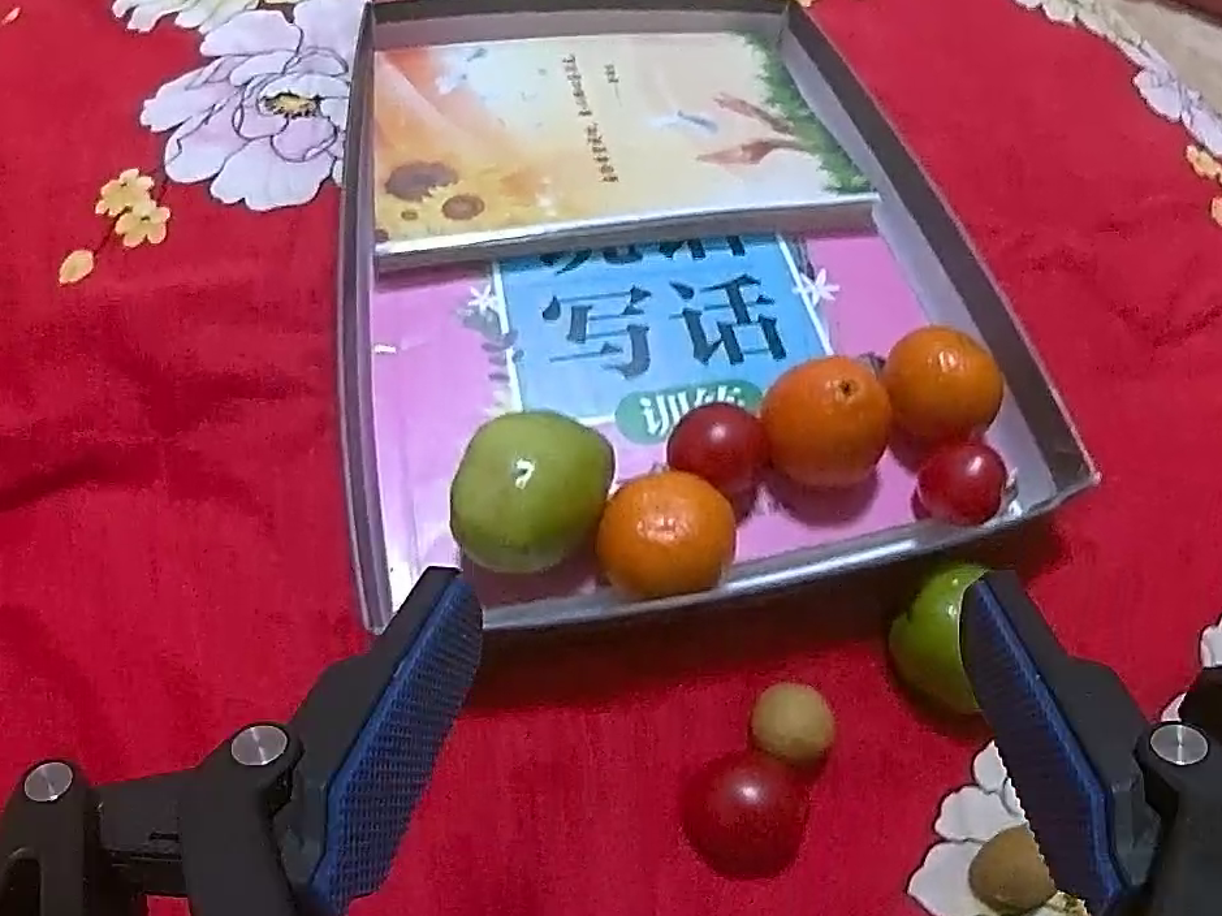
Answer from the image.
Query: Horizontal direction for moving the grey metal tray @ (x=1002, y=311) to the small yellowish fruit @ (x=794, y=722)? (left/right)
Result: Left.
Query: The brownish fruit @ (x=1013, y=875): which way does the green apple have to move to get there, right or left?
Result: Right.
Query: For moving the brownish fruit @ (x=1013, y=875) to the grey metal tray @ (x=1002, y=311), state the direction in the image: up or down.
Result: Up.
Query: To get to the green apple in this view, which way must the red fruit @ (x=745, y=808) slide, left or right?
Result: Left.
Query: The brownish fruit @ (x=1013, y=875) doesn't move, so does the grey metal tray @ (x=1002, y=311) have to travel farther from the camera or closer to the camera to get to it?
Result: Closer.
